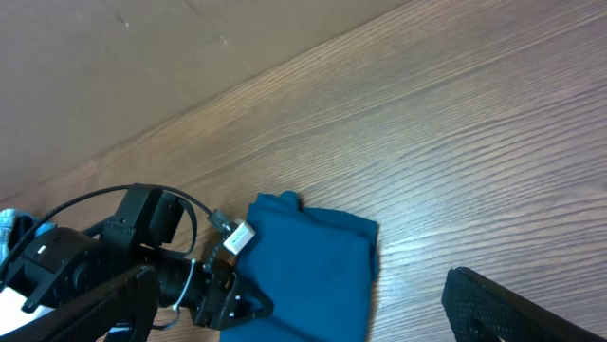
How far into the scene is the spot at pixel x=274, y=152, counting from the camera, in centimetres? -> Looks like 54.0 centimetres.
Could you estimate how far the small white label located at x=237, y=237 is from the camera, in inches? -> Roughly 16.0 inches from the viewpoint.
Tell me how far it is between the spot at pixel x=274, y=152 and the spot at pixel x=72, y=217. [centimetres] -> My estimate is 52.2 centimetres.
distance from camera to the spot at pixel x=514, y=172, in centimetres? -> About 39.1 centimetres.
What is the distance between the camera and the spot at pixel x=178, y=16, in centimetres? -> The depth is 46.6 centimetres.
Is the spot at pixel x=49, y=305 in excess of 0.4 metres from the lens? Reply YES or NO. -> NO.
